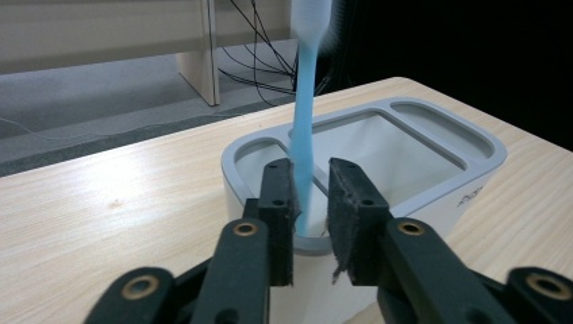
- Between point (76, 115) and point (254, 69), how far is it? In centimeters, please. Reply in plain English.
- roughly 109.3 cm
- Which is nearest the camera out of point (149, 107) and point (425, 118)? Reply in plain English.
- Going with point (425, 118).
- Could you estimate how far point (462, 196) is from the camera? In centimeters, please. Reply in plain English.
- The camera is 14.4 cm from point (462, 196).
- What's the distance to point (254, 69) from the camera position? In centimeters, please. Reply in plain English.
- The camera is 202.5 cm from point (254, 69).
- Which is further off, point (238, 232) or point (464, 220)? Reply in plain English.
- The more distant is point (464, 220).
